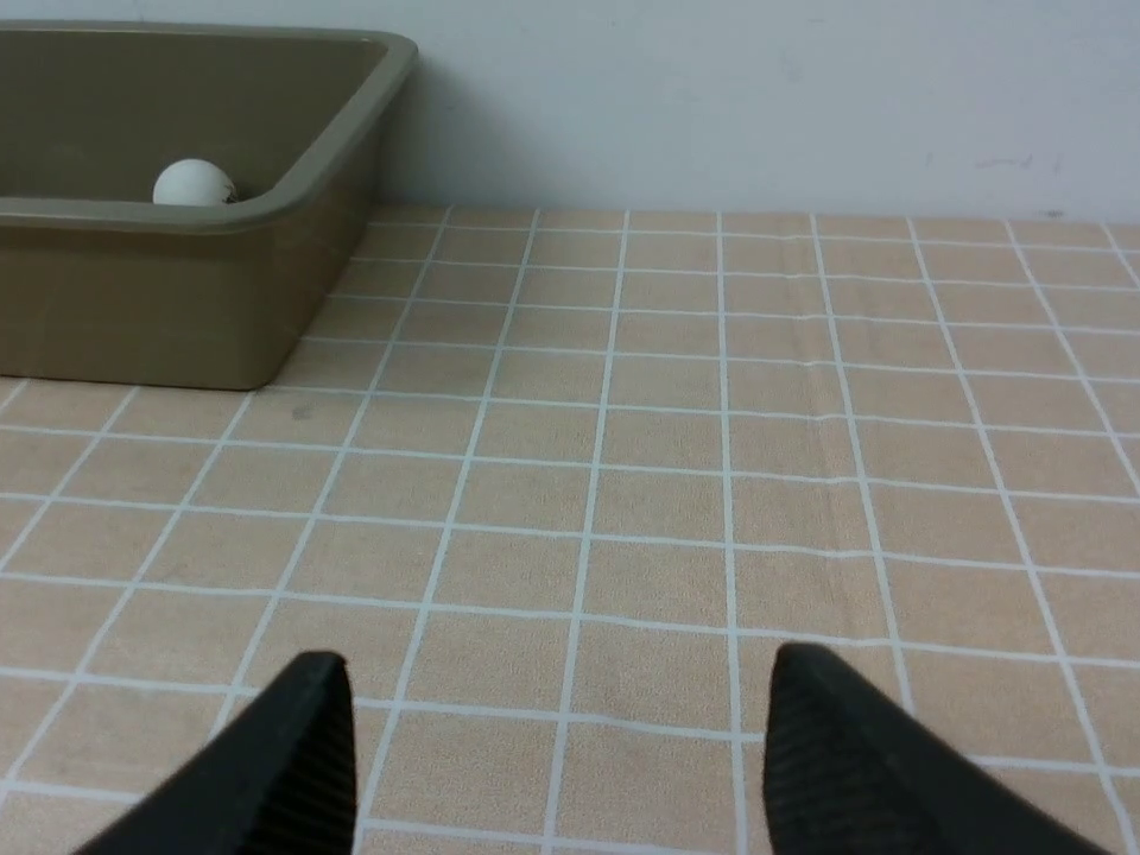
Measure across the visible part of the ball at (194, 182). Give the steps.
Real size ~ 3.7 cm
Edge pixels: (156, 182), (232, 182)
Size in the image = 232 - 156 = 76 px
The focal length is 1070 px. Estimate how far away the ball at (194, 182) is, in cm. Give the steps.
Depth = focal length * real size / size in the image = 1070 * 3.7 / 76 = 52.1 cm
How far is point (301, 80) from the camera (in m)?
0.54
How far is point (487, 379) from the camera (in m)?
0.45
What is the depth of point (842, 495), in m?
0.38
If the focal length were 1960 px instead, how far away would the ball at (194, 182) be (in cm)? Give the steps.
Depth = focal length * real size / size in the image = 1960 * 3.7 / 76 = 95.4 cm
